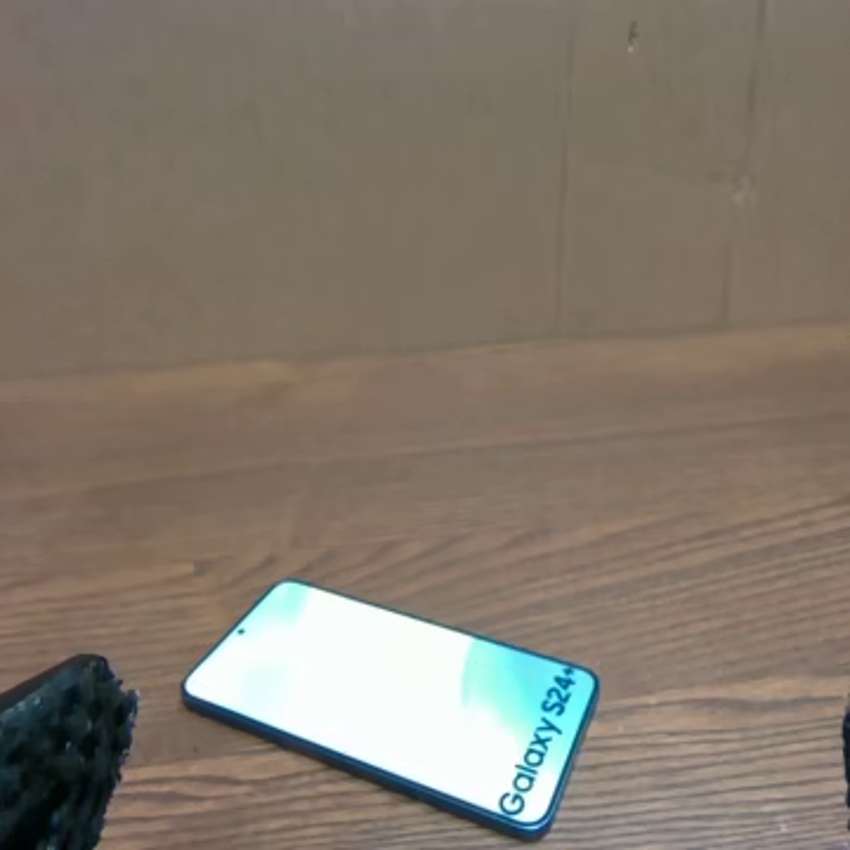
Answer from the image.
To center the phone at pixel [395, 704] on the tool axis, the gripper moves 4 centimetres to the left and 16 centimetres down.
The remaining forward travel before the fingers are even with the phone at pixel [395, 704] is 15 centimetres.
